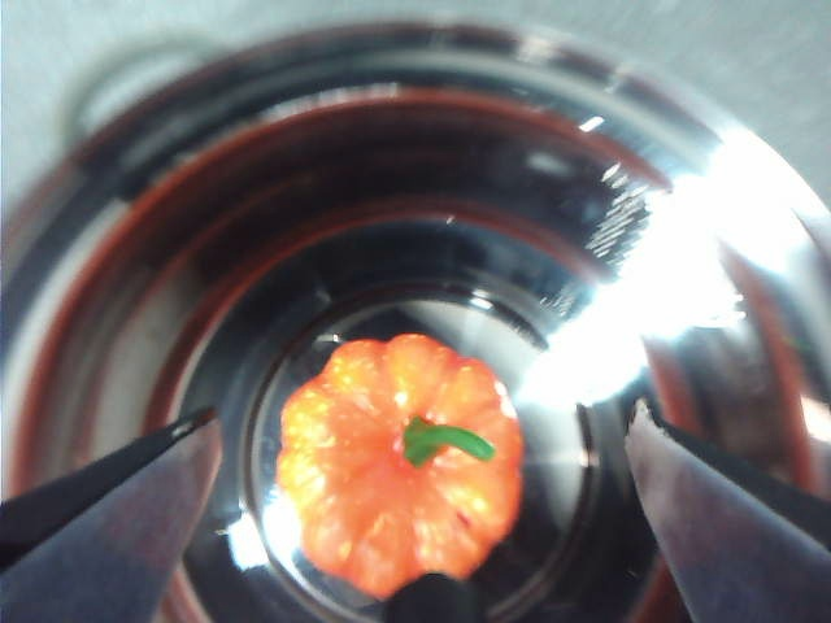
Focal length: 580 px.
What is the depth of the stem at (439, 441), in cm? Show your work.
Real span ≈ 2.4 cm
Edge pixels: (404, 441), (488, 441)
Span in the image = 488 − 404 = 84 px
Distance = focal length × real span ÷ span in the image = 580 × 2.4 ÷ 84 = 16.6 cm
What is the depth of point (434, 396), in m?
0.181
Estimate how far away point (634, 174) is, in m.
0.180
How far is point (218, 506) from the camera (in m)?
0.100
